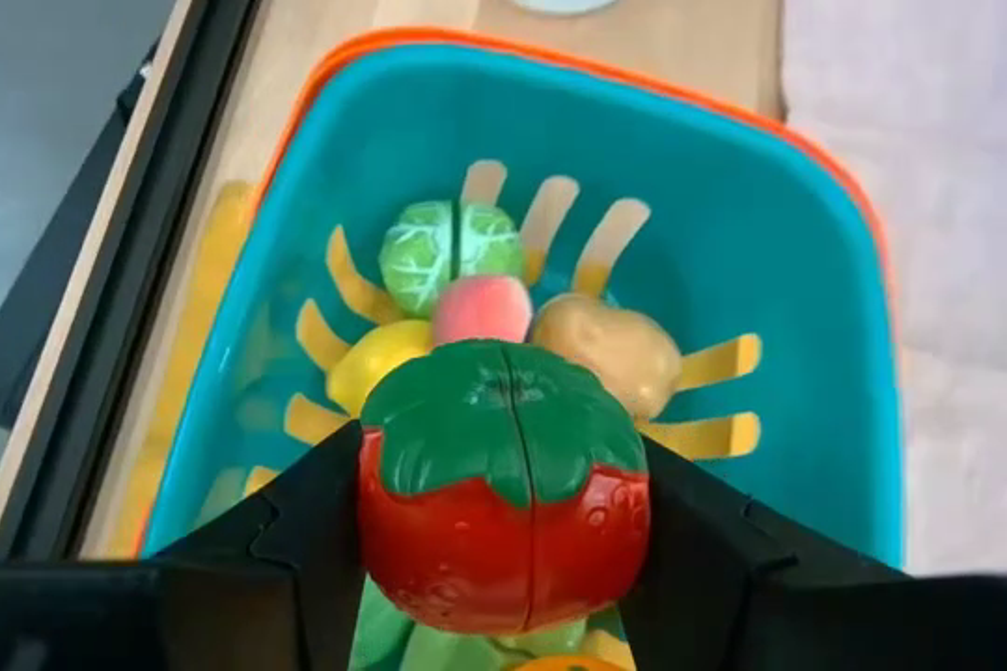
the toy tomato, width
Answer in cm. 3.8
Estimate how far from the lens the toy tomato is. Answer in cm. 7.4
